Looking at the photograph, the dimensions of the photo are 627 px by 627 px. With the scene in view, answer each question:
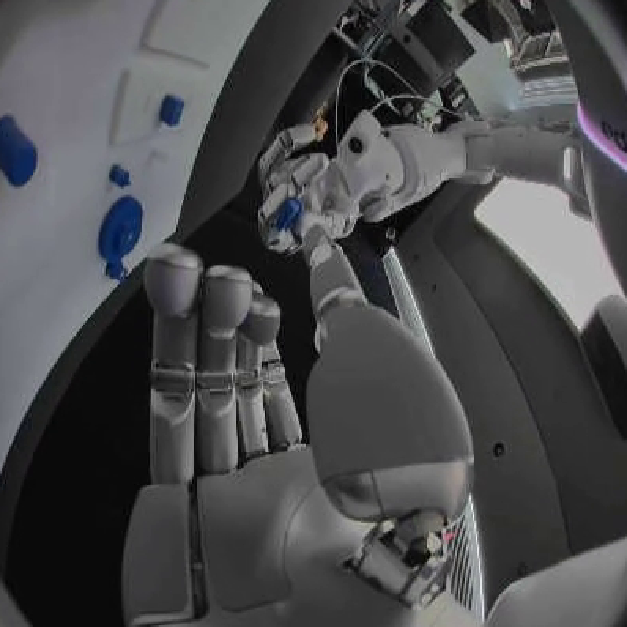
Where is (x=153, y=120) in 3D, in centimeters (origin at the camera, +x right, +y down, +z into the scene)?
(-14.4, -14.5, 12.9)

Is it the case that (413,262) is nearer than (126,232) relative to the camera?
No

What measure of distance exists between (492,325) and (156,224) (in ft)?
6.81

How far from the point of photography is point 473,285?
1.67 metres

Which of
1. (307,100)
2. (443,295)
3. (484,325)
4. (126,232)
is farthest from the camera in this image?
(443,295)

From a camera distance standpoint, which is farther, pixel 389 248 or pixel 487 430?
pixel 389 248

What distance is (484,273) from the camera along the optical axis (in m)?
1.58

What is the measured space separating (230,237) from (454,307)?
1987mm

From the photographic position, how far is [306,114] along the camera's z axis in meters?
1.08

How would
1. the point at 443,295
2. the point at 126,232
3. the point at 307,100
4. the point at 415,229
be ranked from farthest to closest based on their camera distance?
the point at 415,229 > the point at 443,295 > the point at 307,100 > the point at 126,232

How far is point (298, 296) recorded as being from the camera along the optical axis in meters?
1.26

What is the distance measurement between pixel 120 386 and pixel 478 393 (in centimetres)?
210.0

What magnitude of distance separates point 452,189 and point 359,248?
4.550 feet

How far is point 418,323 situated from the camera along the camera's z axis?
2184 millimetres

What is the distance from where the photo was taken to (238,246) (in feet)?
3.64

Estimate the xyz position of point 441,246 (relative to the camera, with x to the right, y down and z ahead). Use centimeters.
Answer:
(149.2, -63.2, 216.4)

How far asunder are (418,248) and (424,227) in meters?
0.25

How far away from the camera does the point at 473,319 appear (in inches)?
62.40

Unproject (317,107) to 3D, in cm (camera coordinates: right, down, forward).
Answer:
(3.5, -103.9, 110.1)

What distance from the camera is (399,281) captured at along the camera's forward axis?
2.71 meters

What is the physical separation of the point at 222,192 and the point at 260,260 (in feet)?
2.28

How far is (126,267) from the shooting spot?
212 mm

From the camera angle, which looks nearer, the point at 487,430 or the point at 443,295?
the point at 487,430
